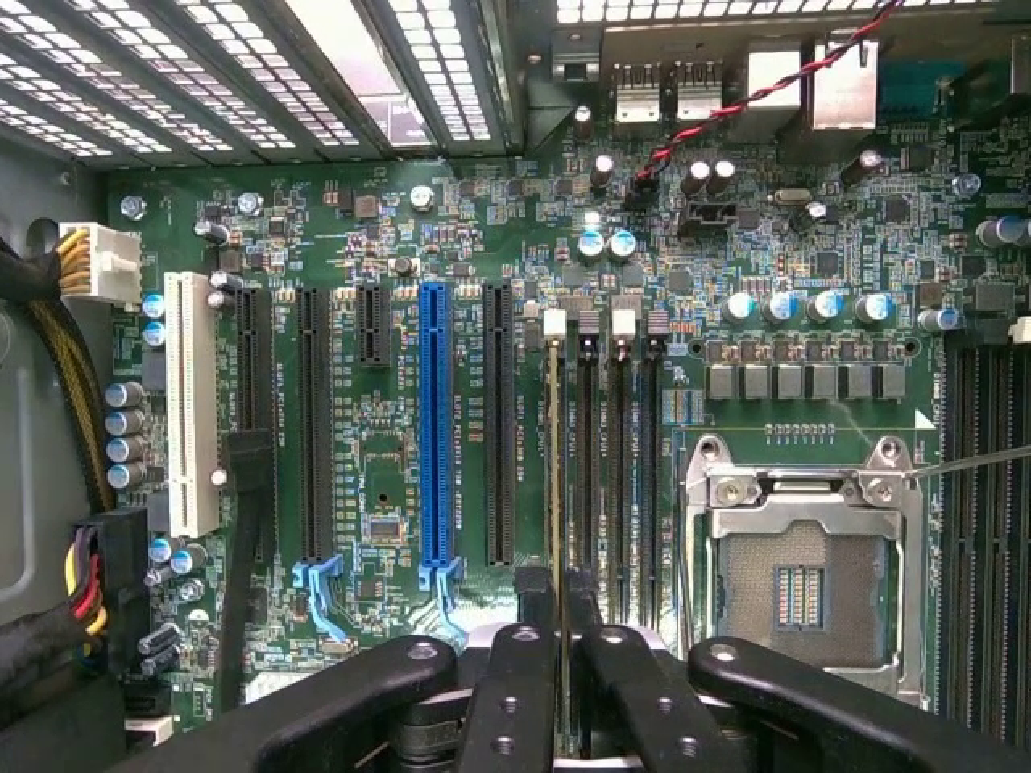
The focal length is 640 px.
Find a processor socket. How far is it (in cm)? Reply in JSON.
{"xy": [799, 590], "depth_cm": 20.3}
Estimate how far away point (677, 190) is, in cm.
20.4
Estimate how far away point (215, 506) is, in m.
0.215
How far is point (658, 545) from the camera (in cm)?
20.6
